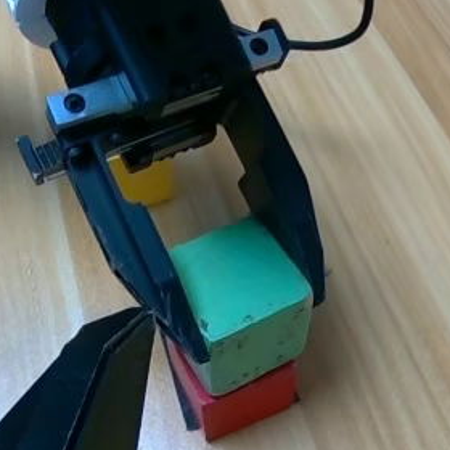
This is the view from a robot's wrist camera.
What's the distance from my viewpoint to the green block at pixel column 248, row 293? Answer: 0.213 m
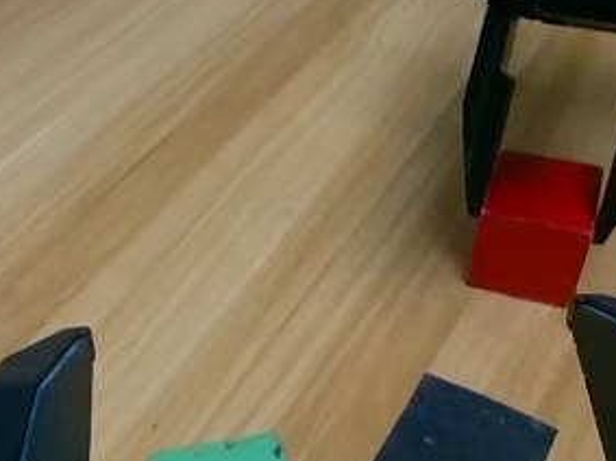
What's the distance from my viewpoint to the red block at pixel column 536, row 231? Answer: 0.311 m
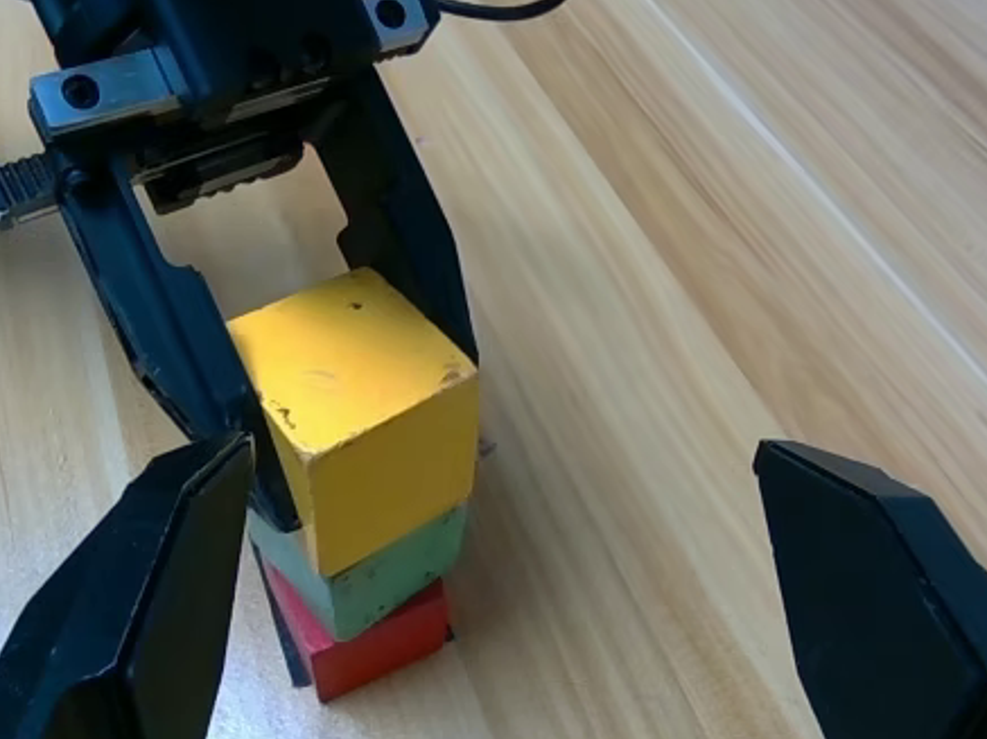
What's the distance from my viewpoint to the red block at pixel column 409, row 633? Answer: 0.245 m
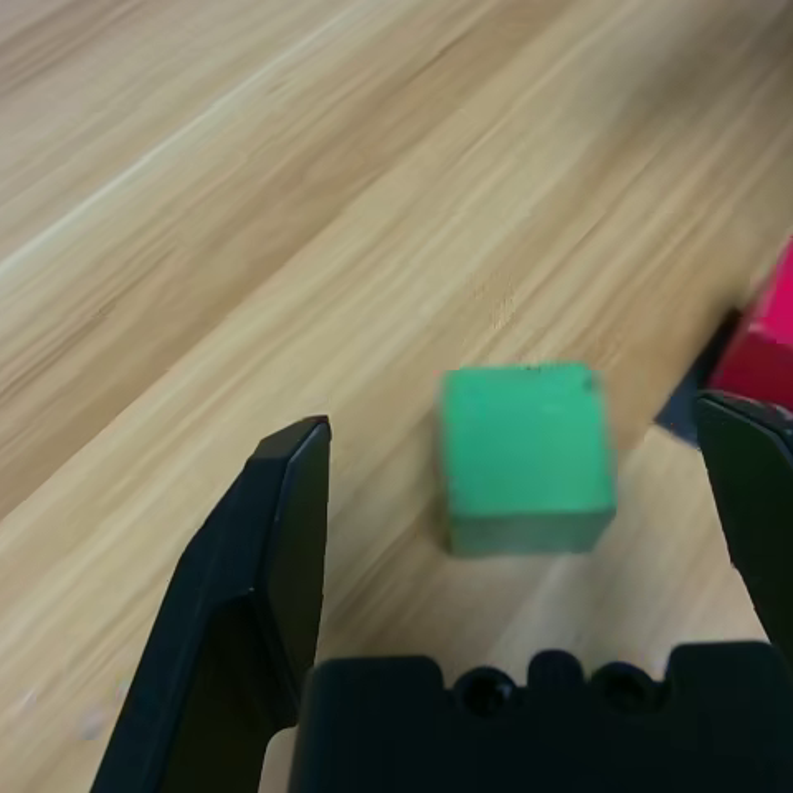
What's the distance from my viewpoint to the matte green cube at pixel column 529, row 461? Answer: 0.165 m
